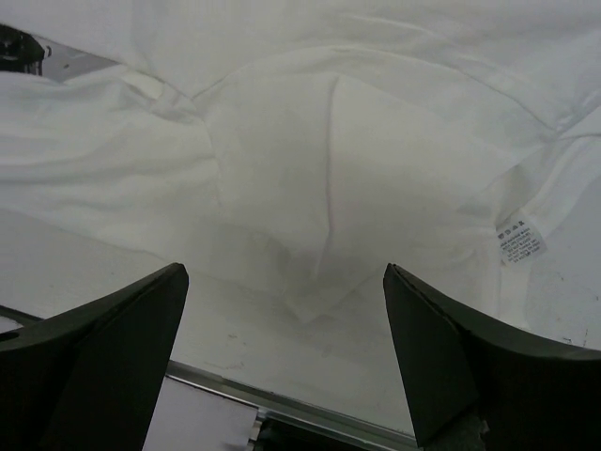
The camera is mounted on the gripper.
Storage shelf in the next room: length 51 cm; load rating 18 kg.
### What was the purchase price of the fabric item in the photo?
The purchase price cannot be determined from the photo.

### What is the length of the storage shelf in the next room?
It is 51 cm.

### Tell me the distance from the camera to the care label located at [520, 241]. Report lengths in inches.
About 9.5 in.

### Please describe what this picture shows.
The picture shows a crumpled white garment with a small printed tag lying on a pale surface, with two dark gripper fingers in the foreground.

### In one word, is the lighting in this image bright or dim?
Dim

